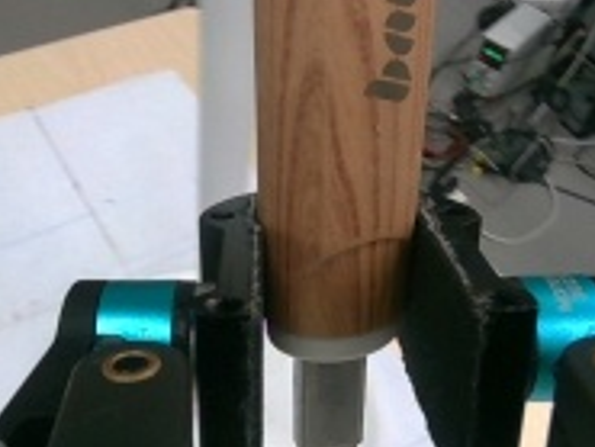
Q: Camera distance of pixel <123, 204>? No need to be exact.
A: 21 in
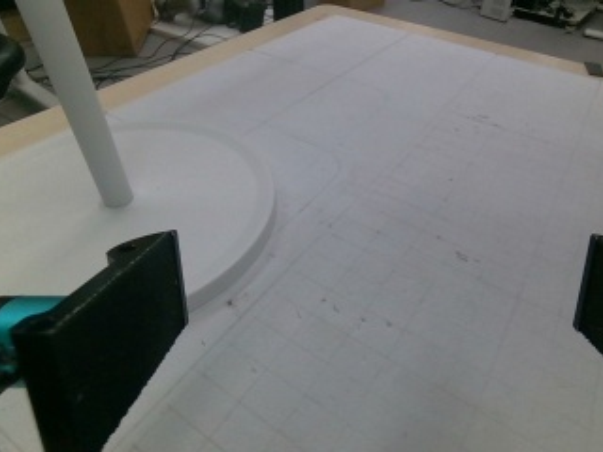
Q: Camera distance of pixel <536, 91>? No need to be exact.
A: 17 in
